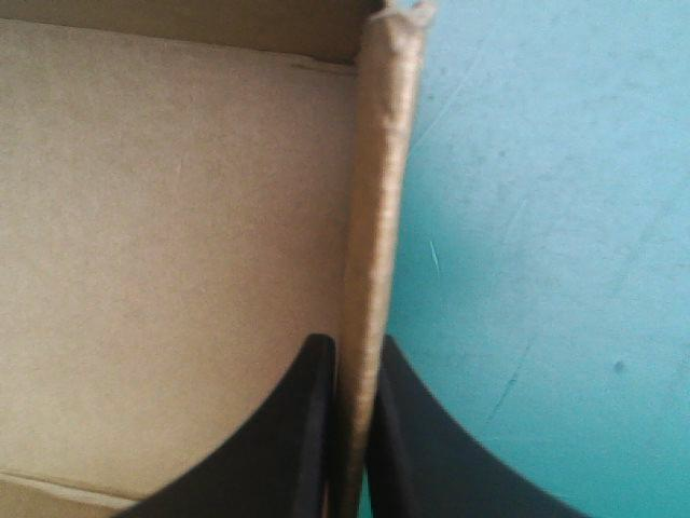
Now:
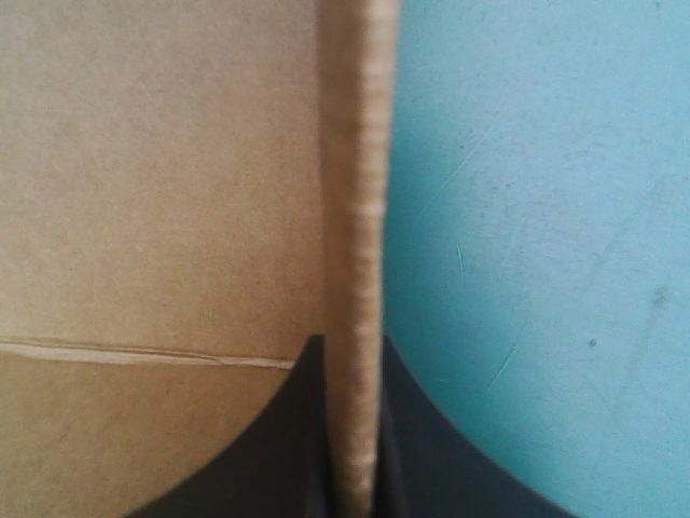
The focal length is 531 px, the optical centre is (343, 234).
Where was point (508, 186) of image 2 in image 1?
[501, 154]
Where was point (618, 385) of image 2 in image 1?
[651, 417]
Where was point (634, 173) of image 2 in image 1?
[682, 125]
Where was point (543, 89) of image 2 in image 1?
out of view
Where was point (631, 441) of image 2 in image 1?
[664, 483]
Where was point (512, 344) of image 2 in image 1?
[512, 375]
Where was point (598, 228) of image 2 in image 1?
[630, 209]
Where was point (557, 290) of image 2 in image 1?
[573, 300]
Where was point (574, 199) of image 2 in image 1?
[596, 168]
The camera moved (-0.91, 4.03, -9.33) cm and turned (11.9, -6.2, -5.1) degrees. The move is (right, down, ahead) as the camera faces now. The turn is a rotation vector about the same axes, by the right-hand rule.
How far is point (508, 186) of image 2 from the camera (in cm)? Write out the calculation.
In image 1: (501, 154)
Lens distortion: small
Corrected for the turn = (501, 154) rotated by (-11.9, 6.2, 5.1) degrees = (566, 281)
Shift in y = 281 - 186 = 95 px
Pixels from centre = 281 - 234 = 47 px
Depth = (focal length * move down - pixels from centre * move ahead) / shift = (531 * 4.03 - 47 * (-9.33)) / 95 = (2139.93 - (-438.51)) / 95 = 2578.44 / 95 = 27.1 cm
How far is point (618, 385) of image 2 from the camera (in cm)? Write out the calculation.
In image 1: (651, 417)
Lens distortion: small
Corrected for the turn = (651, 417) rotated by (-11.9, 6.2, 5.1) degrees = (748, 609)
Shift in y = 609 - 385 = 224 px
Pixels from centre = 609 - 234 = 375 px
Depth = (focal length * move down - pixels from centre * move ahead) / shift = (531 * 4.03 - 375 * (-9.33)) / 224 = (2139.93 - (-3498.75)) / 224 = 5638.68 / 224 = 25.2 cm
